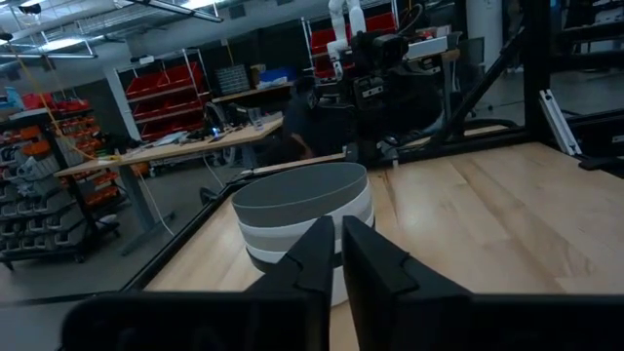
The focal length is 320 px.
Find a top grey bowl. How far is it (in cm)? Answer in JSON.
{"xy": [324, 180], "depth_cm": 41.4}
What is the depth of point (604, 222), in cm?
38.3
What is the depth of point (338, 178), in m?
0.402
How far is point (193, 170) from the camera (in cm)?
494.9
